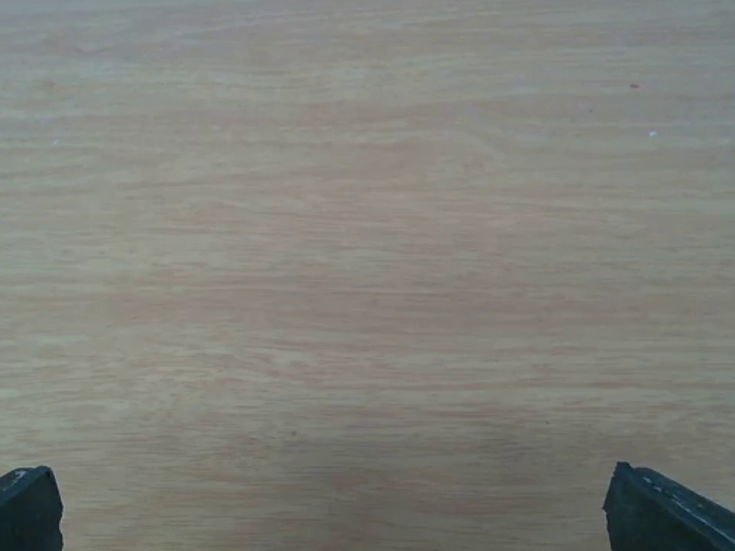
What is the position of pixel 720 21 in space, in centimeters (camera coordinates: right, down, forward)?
(19.8, -14.3, 35.0)

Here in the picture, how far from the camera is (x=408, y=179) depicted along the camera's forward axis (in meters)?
0.255

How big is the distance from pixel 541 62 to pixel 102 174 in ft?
0.745

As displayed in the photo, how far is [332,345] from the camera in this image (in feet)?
0.643

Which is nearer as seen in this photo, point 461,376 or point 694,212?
point 461,376

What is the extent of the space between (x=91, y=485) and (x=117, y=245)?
0.322 ft

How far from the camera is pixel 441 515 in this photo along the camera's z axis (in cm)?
15.9

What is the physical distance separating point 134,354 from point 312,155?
12.0 cm

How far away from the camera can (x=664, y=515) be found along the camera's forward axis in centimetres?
8.0

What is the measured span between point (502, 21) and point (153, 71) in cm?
19.9

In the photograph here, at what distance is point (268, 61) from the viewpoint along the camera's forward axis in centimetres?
32.2

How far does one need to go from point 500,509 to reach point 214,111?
22.3cm

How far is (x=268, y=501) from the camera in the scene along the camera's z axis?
6.32 inches

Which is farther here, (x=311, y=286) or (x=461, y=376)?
(x=311, y=286)

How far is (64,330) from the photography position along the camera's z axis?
0.199 metres

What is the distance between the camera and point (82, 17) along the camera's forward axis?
362 millimetres

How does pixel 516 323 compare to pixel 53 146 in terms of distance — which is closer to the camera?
pixel 516 323

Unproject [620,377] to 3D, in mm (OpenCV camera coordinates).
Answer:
(78, 32, 189)

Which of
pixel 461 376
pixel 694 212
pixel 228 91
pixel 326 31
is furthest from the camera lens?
pixel 326 31

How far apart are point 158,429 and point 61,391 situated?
3.7cm

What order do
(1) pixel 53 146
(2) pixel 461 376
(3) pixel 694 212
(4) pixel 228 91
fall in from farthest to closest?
1. (4) pixel 228 91
2. (1) pixel 53 146
3. (3) pixel 694 212
4. (2) pixel 461 376

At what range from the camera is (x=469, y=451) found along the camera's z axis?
0.171 meters

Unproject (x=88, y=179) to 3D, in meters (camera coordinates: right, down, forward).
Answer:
(-0.123, -0.042, 0.255)
